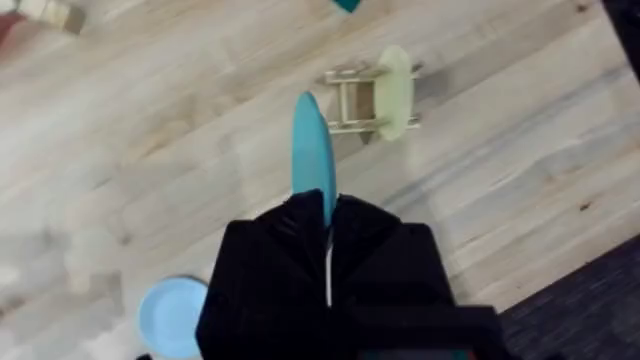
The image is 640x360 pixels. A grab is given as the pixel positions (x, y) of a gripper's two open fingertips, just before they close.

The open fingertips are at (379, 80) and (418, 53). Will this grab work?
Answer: Yes

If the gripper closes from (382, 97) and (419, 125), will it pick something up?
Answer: Yes

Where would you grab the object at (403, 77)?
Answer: [[347, 46], [414, 77]]

